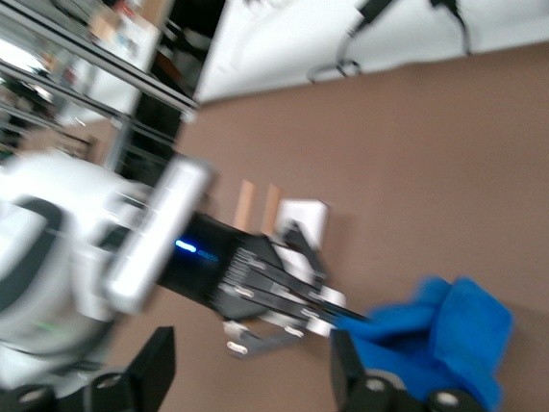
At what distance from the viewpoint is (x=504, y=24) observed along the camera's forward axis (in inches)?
22.15

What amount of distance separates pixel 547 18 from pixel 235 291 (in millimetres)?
586

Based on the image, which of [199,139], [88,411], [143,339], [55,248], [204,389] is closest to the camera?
[88,411]

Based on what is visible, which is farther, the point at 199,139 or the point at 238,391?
the point at 199,139

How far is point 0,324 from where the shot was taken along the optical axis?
24.4 cm

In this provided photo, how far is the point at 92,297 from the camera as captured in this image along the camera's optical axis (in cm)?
26.9

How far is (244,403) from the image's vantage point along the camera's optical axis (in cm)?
71.2

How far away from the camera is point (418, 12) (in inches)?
27.10

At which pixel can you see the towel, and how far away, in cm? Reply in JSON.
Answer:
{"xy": [440, 348], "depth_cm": 19.9}

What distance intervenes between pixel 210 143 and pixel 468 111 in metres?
0.719

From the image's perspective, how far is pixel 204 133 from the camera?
113.7 centimetres

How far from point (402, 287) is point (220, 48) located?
98.6 centimetres

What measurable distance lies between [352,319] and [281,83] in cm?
79.3

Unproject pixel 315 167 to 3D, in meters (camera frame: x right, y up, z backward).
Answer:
(0.085, 0.078, -0.762)

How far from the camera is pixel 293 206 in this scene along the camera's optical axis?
0.766 metres

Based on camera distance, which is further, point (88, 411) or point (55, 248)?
point (55, 248)

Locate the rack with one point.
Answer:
(301,218)

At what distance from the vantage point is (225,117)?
107.2 cm

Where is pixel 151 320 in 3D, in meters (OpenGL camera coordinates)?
(-0.345, -0.320, -1.041)
